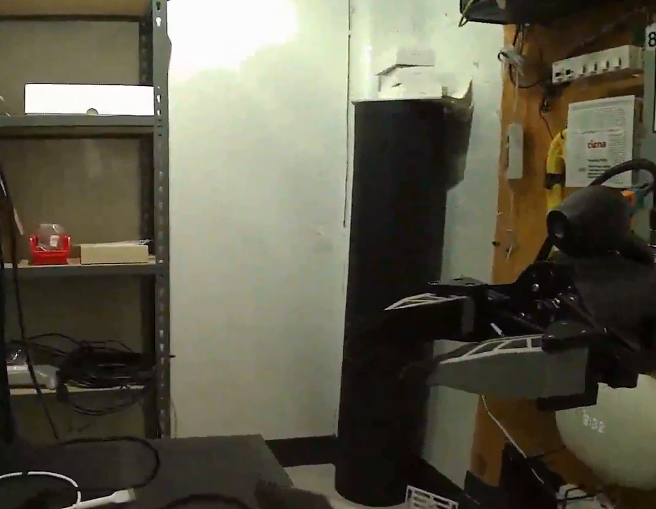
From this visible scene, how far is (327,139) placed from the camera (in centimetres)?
200.9

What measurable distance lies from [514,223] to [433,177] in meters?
0.333

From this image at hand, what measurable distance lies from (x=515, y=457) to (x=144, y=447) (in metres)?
1.165

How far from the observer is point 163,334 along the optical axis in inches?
62.72

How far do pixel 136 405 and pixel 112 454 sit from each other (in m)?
1.041

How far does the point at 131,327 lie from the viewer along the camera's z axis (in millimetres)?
1794

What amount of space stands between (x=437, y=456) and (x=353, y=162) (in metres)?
0.957

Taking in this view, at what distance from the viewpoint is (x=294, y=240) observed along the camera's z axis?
6.527 ft

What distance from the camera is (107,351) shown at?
1.681m

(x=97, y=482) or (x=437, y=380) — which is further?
(x=97, y=482)

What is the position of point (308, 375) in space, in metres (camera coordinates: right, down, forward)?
(-0.041, 0.408, 2.054)

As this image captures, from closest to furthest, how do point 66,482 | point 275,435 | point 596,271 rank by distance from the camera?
1. point 596,271
2. point 66,482
3. point 275,435

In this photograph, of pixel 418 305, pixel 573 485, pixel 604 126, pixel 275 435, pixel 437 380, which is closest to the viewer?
pixel 437 380

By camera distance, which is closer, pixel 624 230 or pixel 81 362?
pixel 624 230

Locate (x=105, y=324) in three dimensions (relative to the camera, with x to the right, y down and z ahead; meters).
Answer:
(-0.673, 0.204, 1.761)

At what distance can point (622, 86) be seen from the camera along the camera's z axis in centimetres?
122.2

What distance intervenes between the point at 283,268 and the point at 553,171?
858 millimetres

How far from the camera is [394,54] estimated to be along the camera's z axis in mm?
1880

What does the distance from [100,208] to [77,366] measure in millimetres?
500

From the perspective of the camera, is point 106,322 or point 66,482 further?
point 106,322

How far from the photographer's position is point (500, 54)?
1.598 metres

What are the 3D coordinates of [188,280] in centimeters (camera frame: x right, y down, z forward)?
(-41.7, 6.8, 185.7)

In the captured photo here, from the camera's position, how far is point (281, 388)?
6.622 feet
